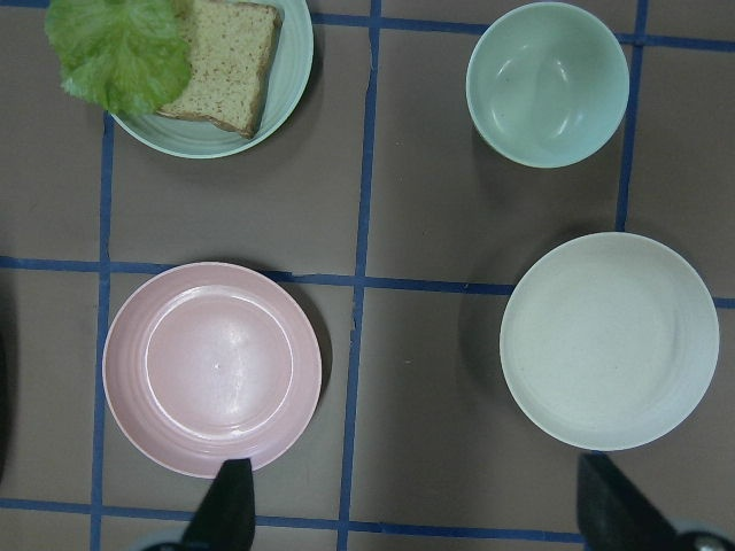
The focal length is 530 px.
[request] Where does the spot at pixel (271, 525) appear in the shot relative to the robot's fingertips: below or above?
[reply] below
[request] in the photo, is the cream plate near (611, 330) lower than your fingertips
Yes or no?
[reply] no
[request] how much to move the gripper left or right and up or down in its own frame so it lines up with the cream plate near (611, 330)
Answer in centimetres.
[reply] 21.1 to the right, 3.0 down
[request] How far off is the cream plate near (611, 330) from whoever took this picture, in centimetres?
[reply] 50.0
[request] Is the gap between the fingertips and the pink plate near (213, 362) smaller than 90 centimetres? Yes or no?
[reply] yes
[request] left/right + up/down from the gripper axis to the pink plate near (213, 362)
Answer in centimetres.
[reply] 16.6 to the left, 6.3 down
